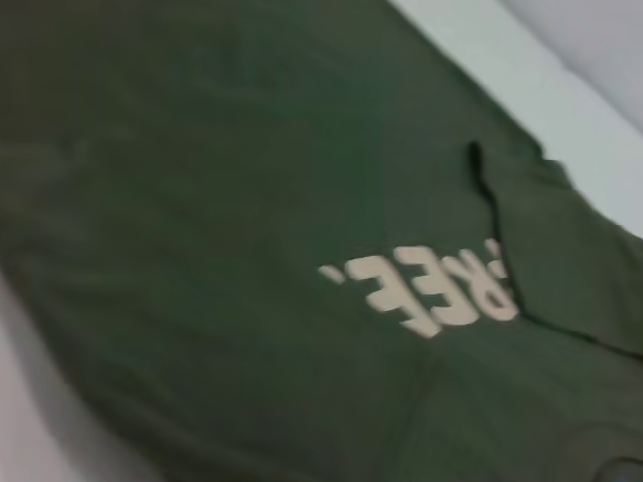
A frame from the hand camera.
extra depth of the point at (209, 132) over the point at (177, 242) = 7.0 cm
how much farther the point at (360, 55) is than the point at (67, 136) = 24.1 cm
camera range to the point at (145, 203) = 27.8 cm
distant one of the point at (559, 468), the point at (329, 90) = the point at (329, 90)
